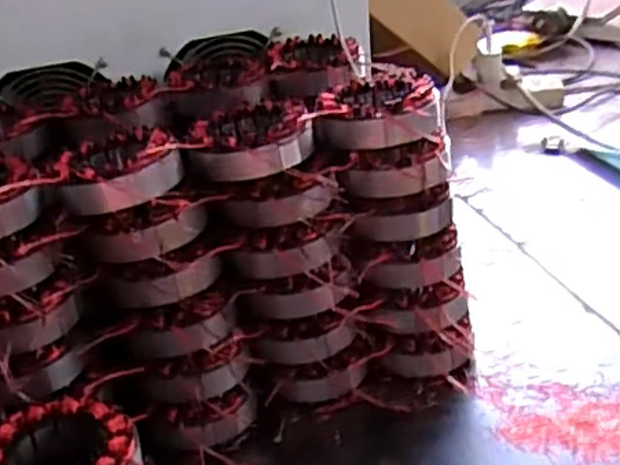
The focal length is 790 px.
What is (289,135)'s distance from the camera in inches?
20.72

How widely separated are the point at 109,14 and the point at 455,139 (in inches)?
20.94

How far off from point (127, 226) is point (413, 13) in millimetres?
714

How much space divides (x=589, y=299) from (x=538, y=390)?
5.29 inches

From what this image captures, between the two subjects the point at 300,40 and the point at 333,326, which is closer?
the point at 333,326

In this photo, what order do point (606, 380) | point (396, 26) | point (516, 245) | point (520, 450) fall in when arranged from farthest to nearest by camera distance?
point (396, 26)
point (516, 245)
point (606, 380)
point (520, 450)

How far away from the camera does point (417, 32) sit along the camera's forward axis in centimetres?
111.0

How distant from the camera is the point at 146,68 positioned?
69.3cm

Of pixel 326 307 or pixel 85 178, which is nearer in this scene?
pixel 85 178

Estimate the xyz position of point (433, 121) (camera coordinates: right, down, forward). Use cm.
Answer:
(8.9, -7.9, 57.1)

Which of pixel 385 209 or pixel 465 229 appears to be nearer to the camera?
pixel 385 209

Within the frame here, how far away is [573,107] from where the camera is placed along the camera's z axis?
44.24 inches

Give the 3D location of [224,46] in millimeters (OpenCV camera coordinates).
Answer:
(-77, -169, 712)

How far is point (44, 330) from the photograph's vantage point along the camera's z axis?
19.21 inches

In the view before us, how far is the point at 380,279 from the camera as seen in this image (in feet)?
1.932

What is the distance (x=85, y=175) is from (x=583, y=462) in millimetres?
379

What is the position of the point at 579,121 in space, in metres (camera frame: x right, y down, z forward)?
(0.368, -0.152, 1.099)

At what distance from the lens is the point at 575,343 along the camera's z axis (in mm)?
649

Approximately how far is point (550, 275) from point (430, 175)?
241mm

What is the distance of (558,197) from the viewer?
2.873ft

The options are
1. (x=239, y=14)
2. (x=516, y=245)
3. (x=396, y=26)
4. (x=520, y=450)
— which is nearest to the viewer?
(x=520, y=450)

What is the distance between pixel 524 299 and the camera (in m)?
0.702

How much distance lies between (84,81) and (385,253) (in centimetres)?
30.4
